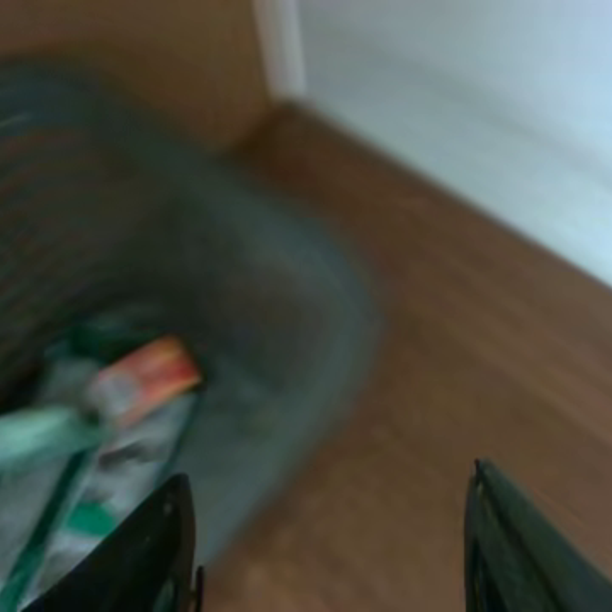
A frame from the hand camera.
> How far across, left or right, is the gray basket @ (19, 209) from the jaws? Use inches.
8.1 in to the left
> How far to go forward till I'm level with the gray basket @ (19, 209)? Use inches.
about 11.7 in
